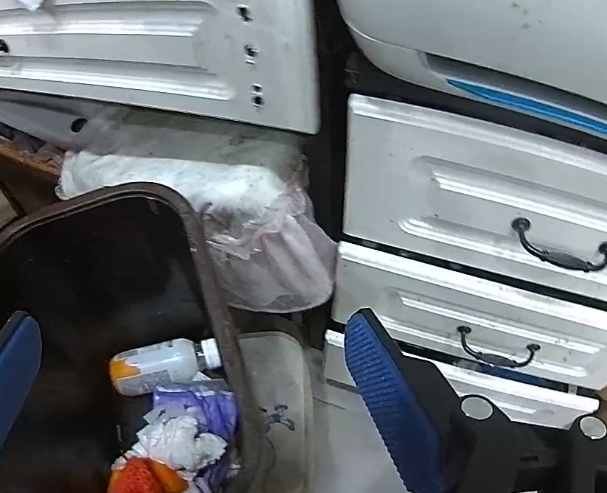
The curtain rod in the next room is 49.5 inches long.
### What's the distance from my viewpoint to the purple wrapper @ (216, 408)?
465 millimetres

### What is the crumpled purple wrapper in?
The purple wrapper is in the dark bin.

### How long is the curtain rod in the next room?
49.5 inches

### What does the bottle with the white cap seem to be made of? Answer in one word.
Plastic

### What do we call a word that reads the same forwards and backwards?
A word that reads the same both ways is called a palindrome.

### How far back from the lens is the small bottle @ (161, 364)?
529 millimetres

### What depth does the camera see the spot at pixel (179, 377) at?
531 millimetres

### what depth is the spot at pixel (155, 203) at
378 millimetres

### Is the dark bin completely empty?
No, there are several things inside it.

